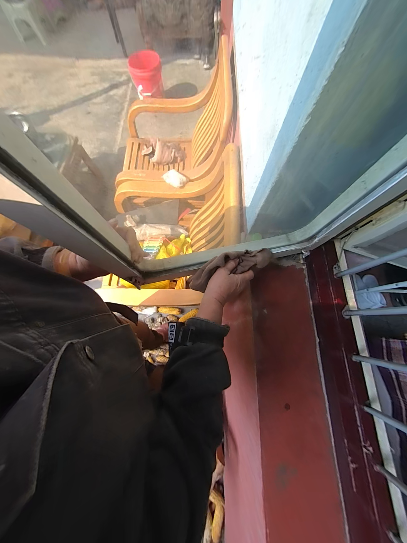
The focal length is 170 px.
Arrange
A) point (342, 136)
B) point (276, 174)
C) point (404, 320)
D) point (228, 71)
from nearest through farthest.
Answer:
point (342, 136), point (276, 174), point (228, 71), point (404, 320)

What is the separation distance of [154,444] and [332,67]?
449 mm

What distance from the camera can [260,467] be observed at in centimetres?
40.0

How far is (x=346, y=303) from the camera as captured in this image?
44.2 centimetres

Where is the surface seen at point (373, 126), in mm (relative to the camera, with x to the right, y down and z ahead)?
(240, -205, 242)

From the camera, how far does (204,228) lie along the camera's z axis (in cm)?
90.2

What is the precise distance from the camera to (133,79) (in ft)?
6.278

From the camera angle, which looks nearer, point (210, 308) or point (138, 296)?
point (210, 308)

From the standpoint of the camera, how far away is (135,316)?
434 mm

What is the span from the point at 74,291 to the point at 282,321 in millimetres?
482

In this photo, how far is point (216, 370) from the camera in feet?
0.891

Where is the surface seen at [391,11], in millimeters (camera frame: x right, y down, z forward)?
(169, -233, 153)

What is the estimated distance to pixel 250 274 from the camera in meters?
0.403

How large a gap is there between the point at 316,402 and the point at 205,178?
1.014 meters

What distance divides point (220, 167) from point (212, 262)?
0.677 meters

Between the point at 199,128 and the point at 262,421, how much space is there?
1.615m

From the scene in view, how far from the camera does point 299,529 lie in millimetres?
582

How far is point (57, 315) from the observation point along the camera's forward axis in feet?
0.637

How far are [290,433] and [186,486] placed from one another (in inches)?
14.65

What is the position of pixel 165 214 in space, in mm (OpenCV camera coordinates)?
(-262, -394, 1182)

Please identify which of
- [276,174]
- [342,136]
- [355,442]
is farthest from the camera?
[355,442]

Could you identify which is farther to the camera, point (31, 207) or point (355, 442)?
point (355, 442)

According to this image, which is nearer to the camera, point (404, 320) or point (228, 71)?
point (228, 71)
